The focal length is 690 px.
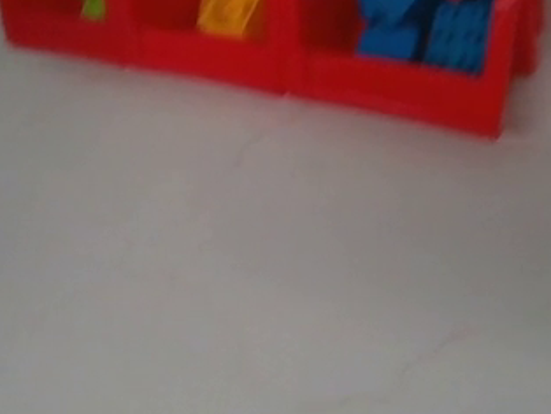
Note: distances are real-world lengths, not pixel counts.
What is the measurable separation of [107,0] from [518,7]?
0.249m

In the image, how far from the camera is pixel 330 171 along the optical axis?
0.383 meters

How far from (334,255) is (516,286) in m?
0.093

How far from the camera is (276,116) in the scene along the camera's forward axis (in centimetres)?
41.6

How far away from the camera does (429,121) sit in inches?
13.73

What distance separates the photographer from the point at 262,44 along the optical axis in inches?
14.86

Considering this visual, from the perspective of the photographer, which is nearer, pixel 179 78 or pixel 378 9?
pixel 378 9

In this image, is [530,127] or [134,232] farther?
[134,232]

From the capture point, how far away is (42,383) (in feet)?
1.309

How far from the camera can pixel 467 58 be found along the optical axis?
1.141 ft

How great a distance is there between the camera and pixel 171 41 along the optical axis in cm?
41.3

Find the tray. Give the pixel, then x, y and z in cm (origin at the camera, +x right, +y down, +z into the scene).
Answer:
(386, 88), at (5.7, -6.0, 34.8)

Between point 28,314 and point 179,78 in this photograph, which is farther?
point 179,78

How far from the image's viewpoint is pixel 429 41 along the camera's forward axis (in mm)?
373

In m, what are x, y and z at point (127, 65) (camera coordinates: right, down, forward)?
(-0.096, -0.092, 0.450)

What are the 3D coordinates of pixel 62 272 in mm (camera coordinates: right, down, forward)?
(-131, 40, 429)

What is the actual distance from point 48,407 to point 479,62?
0.300 meters

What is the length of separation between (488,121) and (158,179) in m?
0.204
